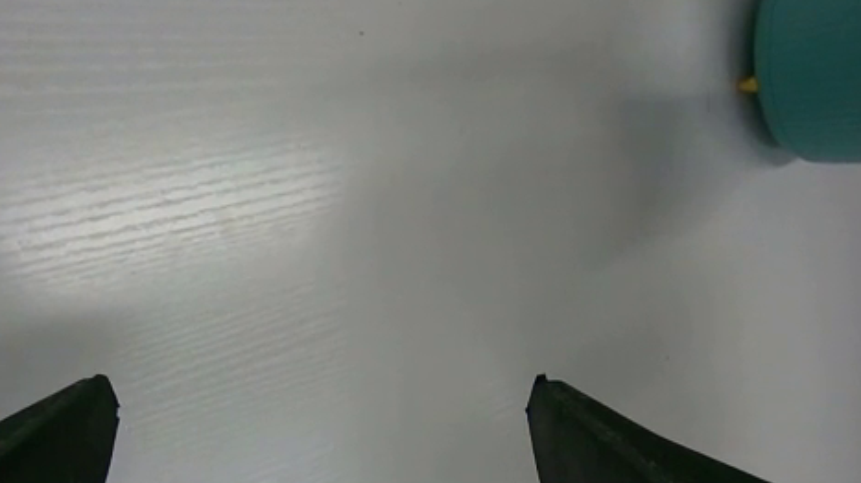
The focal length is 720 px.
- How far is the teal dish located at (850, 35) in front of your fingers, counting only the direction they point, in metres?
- Something like 0.289 meters.
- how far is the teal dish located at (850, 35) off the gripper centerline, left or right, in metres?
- For the teal dish located at (850, 35): 0.289 meters right.
